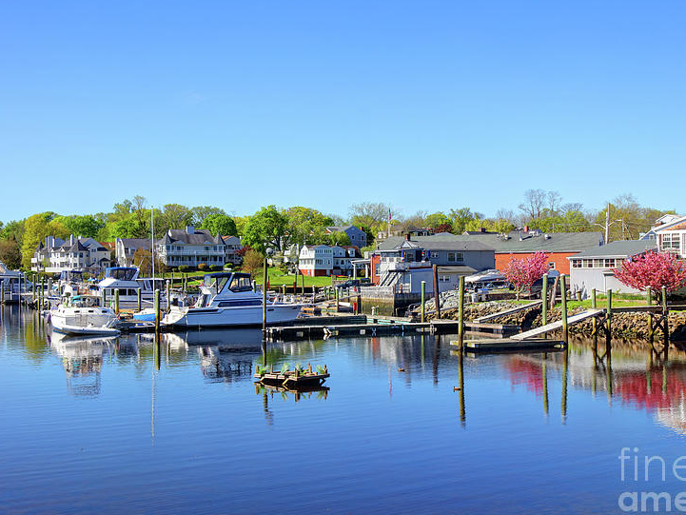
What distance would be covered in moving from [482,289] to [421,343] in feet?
67.5

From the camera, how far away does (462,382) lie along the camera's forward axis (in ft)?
117

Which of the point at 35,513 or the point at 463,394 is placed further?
the point at 463,394

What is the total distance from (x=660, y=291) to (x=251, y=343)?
29.3 metres

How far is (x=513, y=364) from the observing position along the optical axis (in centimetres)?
4094

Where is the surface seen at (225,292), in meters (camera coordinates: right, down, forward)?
(-9.30, 2.78, 59.81)

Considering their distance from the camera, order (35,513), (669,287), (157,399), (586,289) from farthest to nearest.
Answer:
(586,289) > (669,287) > (157,399) > (35,513)

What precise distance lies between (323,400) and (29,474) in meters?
13.0

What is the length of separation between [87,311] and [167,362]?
1529cm

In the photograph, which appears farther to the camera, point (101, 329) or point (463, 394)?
point (101, 329)

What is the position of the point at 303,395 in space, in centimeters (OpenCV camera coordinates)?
(-171, 593, 3242)

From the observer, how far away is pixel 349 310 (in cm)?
7154

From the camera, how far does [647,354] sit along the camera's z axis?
4400 cm

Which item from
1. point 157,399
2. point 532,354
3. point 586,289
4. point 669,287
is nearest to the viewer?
point 157,399

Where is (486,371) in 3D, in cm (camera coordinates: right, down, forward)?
(739, 587, 3856)

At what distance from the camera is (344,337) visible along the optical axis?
55.1 m

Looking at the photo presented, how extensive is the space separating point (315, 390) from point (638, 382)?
1523cm

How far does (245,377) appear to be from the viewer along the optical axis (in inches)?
1480

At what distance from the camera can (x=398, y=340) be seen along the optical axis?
5302 cm

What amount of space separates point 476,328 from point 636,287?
12256 millimetres

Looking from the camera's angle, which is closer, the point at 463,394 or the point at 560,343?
the point at 463,394

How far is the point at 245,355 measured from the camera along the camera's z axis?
46.0 meters

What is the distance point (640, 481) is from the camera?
20.2 metres
